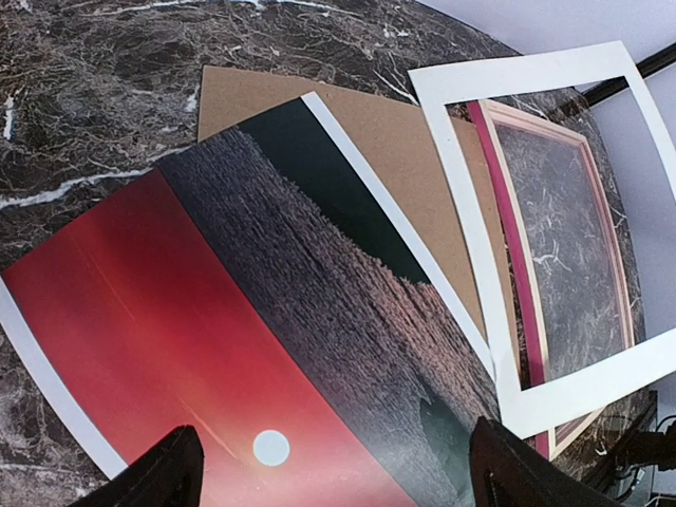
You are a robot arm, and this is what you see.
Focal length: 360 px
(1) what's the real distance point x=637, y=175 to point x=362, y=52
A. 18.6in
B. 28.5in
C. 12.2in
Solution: B
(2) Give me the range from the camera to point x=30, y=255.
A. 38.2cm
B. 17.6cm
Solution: B
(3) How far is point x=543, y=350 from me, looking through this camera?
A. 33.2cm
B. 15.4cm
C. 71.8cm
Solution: A
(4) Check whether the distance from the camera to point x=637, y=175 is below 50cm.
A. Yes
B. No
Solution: B
